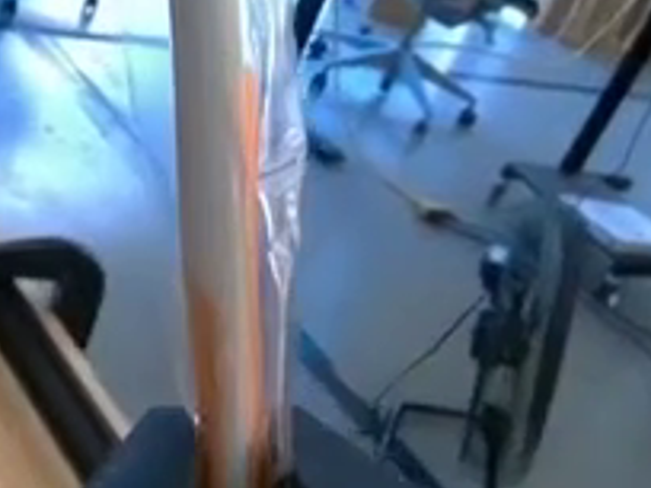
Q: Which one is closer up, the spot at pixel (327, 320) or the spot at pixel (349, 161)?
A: spot at pixel (327, 320)
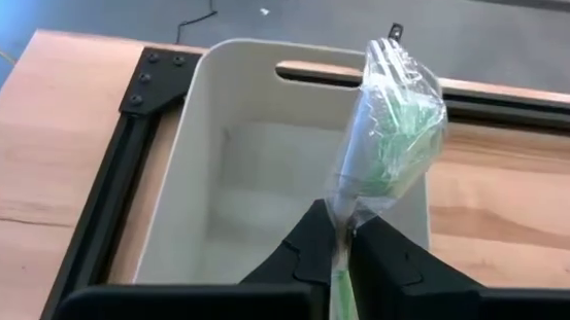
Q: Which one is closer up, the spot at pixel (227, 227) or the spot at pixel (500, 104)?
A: spot at pixel (227, 227)
